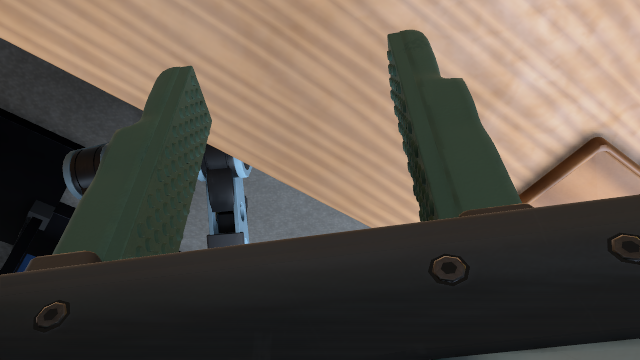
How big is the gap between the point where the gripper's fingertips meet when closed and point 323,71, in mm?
296

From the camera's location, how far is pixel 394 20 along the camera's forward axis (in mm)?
409

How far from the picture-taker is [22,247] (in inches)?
55.59

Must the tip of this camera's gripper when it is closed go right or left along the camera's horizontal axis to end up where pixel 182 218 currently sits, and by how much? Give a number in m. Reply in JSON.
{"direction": "left", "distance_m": 0.025}

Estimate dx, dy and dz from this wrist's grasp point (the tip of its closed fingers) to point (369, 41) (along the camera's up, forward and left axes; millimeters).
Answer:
(85, 271, -49)

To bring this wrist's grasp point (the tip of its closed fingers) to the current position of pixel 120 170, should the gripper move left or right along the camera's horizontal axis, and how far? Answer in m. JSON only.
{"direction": "left", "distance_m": 0.036}

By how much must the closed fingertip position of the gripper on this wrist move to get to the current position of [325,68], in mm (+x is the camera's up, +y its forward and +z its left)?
(66, 287, -12)

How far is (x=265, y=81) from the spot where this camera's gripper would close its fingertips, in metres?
0.303

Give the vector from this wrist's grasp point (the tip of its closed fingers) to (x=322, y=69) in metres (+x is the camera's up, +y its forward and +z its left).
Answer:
(0.066, 0.288, -0.010)

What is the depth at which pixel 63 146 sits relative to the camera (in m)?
1.389

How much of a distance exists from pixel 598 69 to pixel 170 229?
17.33 inches

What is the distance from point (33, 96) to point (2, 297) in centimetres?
145.5

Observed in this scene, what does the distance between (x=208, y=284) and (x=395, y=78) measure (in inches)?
3.37

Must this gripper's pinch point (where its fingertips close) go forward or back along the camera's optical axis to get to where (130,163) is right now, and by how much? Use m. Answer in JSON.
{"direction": "back", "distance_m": 0.039}

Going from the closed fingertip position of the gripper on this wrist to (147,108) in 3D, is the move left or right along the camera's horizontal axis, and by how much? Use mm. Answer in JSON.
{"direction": "left", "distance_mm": 37}

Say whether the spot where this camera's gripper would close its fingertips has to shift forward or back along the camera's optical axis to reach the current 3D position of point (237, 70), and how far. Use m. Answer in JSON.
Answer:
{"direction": "forward", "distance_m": 0.287}

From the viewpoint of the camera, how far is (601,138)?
481mm

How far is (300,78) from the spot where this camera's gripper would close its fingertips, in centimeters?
29.9

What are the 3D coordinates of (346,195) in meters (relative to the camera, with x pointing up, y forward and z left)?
(-0.016, 0.533, -0.028)

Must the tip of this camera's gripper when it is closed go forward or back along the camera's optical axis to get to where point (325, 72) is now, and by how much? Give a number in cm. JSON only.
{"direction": "forward", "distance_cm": 29.0}
